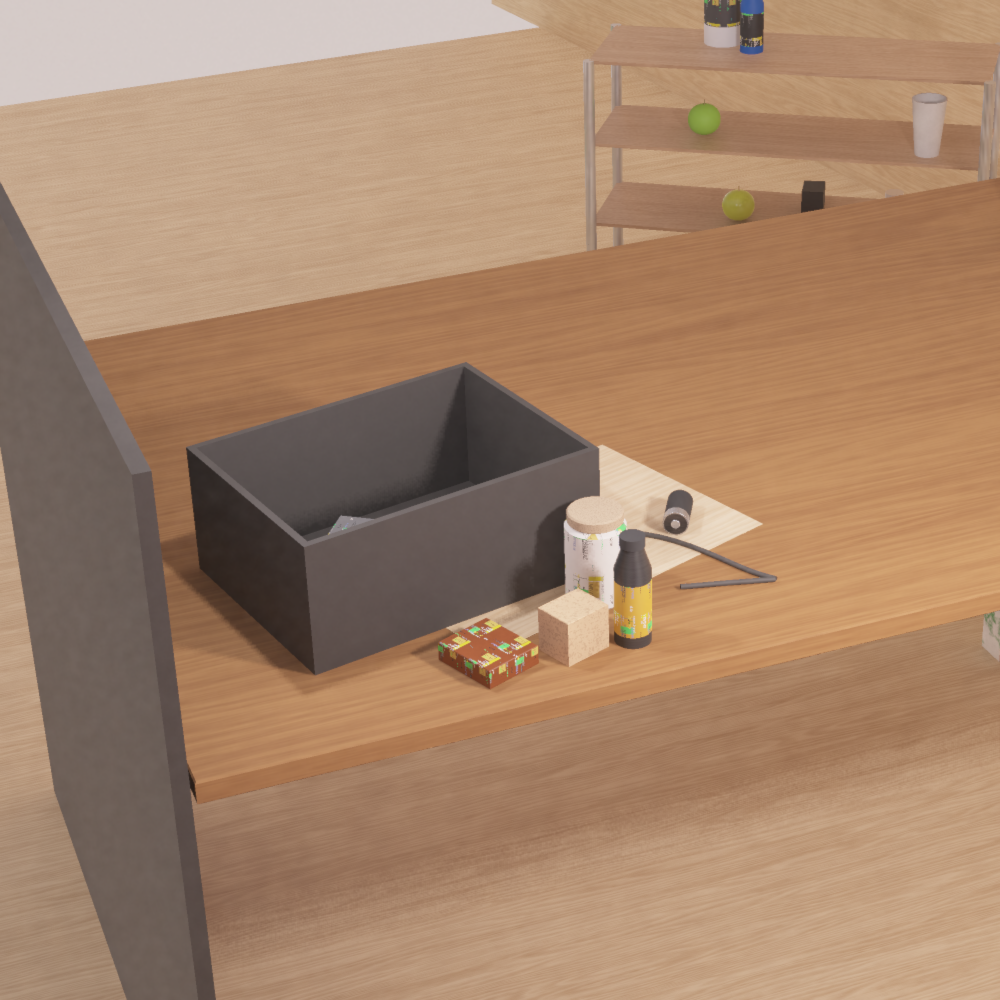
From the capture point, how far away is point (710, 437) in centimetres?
311.2

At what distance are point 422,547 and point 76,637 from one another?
616mm

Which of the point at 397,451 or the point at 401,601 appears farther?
the point at 397,451

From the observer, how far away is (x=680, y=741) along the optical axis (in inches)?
152.62

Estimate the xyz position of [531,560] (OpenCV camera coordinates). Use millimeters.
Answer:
(38, 72, 2739)

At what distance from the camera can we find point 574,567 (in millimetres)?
2703

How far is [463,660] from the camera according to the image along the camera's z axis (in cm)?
260.6

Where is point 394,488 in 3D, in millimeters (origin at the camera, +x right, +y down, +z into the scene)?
(-136, -15, 2957)

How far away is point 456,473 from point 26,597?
0.920m

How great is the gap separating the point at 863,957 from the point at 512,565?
40.38 inches

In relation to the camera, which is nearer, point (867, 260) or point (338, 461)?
point (338, 461)

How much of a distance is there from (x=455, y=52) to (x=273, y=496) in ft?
15.085

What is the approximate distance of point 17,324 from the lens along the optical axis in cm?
293.9

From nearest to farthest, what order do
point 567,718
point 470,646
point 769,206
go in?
point 470,646
point 567,718
point 769,206

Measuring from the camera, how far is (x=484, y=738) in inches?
153.71

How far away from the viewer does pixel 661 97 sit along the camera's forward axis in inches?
267.08

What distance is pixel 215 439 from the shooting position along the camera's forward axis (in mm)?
2782
